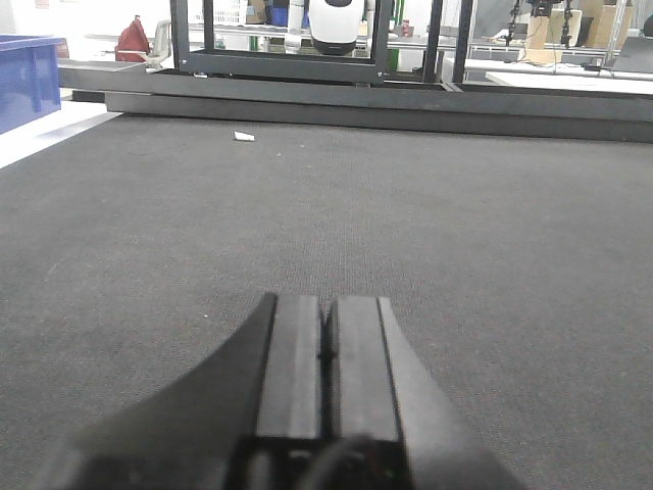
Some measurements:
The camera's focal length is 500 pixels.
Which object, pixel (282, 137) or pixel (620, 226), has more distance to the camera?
pixel (282, 137)

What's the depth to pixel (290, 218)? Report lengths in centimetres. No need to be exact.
55

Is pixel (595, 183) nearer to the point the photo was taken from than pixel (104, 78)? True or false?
true

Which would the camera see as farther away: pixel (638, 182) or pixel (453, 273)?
pixel (638, 182)

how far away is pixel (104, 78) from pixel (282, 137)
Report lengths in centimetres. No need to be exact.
38

